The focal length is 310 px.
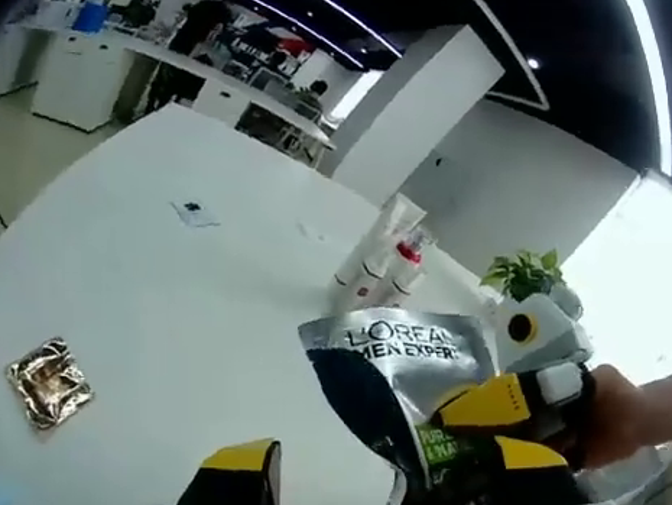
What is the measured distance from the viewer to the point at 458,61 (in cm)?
229.4

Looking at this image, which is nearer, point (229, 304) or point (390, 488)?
point (390, 488)

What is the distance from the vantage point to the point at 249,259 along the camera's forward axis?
0.41 meters

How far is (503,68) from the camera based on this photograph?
2367 mm

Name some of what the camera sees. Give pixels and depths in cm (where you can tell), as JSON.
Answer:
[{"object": "white counter", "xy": [165, 313], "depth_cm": 25.4}, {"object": "crumpled gold foil packet", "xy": [46, 382]}, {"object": "potted green plant", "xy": [528, 277], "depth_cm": 95.9}]

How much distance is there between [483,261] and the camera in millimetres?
2697

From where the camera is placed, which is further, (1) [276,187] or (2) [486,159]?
(2) [486,159]

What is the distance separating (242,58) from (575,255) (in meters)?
4.89

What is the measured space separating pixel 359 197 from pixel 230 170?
0.65 meters

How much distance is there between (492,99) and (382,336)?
166.33 inches

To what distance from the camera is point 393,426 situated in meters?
0.11

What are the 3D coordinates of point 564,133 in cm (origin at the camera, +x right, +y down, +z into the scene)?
(228.1, -137.9, 237.5)

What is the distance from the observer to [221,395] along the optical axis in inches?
8.74

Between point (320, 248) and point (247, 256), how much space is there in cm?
19.6

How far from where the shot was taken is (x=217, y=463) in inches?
3.11

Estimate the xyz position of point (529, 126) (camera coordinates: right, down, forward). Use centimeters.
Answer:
(206.3, -152.1, 272.4)

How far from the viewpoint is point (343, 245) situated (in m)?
0.67

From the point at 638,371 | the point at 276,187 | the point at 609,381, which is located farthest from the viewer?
the point at 638,371
